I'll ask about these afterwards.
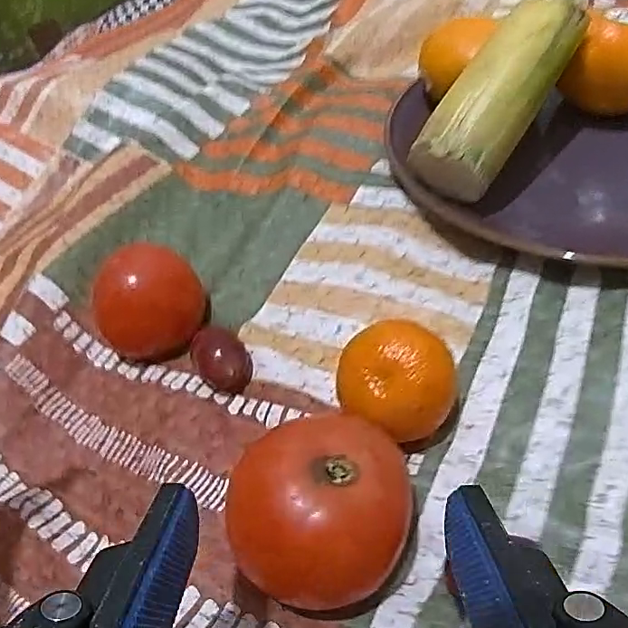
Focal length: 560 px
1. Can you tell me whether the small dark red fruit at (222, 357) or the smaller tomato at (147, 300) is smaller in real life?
small dark red fruit
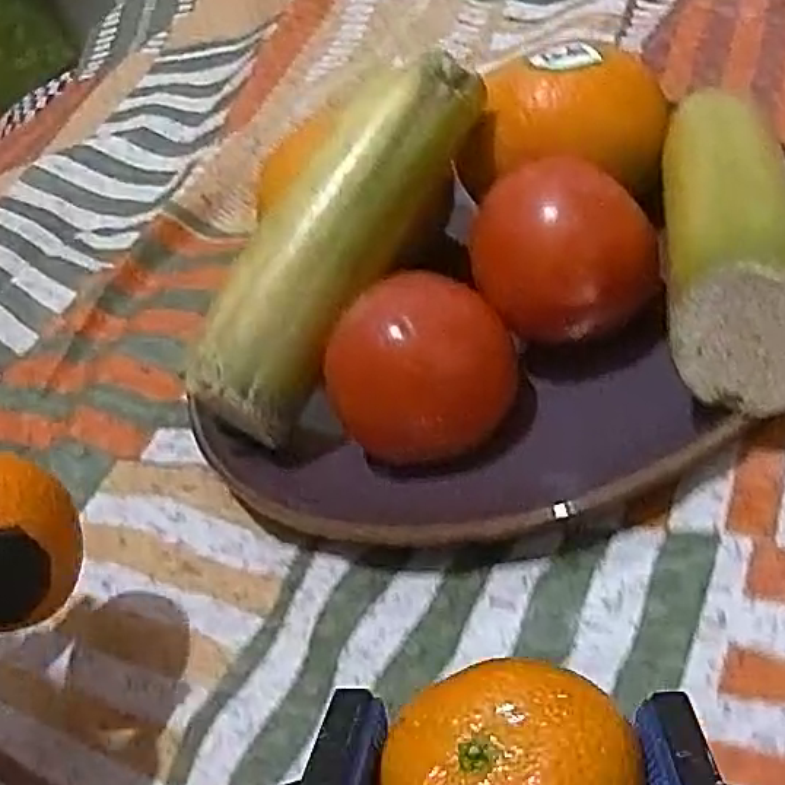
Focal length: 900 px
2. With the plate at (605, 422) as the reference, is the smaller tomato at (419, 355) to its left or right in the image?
left
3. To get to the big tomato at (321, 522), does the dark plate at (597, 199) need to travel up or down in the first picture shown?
down
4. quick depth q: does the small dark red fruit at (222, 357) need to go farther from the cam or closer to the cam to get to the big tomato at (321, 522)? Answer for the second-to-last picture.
closer
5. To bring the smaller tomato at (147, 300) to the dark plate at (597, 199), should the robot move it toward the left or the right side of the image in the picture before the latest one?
right
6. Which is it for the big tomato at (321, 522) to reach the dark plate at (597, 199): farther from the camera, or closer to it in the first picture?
farther
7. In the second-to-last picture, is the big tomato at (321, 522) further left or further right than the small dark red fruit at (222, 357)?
right
